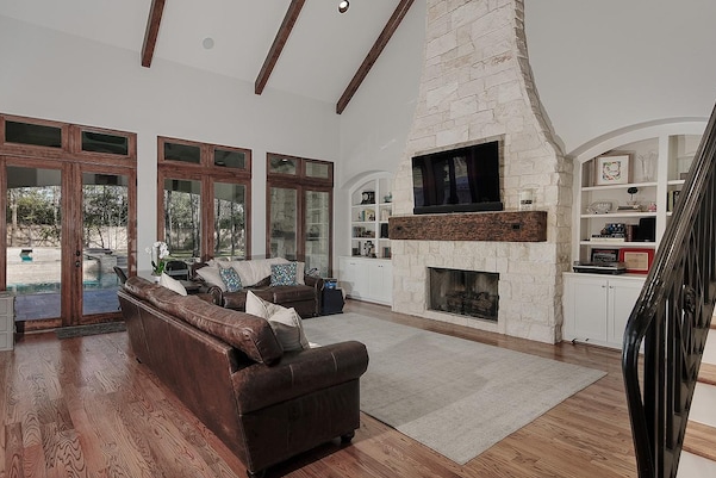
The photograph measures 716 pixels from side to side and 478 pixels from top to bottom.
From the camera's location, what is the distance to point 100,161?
5913mm

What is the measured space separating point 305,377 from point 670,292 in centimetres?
175

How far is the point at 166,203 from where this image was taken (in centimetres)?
655

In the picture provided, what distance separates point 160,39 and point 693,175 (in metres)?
6.71

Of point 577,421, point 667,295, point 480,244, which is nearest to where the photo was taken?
point 667,295

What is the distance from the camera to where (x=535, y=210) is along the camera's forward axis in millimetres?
5261

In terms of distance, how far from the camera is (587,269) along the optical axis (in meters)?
5.10

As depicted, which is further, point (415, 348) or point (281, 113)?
point (281, 113)

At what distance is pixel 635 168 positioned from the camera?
203 inches

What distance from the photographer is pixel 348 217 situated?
8.94 meters

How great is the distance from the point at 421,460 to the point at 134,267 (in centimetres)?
528

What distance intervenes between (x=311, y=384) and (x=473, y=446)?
113 centimetres

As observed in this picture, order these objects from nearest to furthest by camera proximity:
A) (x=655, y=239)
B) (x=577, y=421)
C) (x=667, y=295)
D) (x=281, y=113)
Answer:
(x=667, y=295) < (x=577, y=421) < (x=655, y=239) < (x=281, y=113)

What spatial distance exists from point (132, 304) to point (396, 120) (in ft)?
17.5

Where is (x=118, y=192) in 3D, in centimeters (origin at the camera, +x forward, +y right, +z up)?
(610, -348, 68)

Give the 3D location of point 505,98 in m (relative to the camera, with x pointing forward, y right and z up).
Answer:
(5.53, 1.91, 1.82)

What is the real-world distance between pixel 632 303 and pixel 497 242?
1.63 meters

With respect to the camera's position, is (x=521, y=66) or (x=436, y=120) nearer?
(x=521, y=66)

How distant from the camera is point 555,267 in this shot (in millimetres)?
5161

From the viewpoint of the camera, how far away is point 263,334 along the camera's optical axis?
2214 mm

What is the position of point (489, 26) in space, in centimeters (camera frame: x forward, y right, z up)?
(572, 176, 285)

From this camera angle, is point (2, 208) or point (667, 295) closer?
point (667, 295)

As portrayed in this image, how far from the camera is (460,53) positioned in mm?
6096
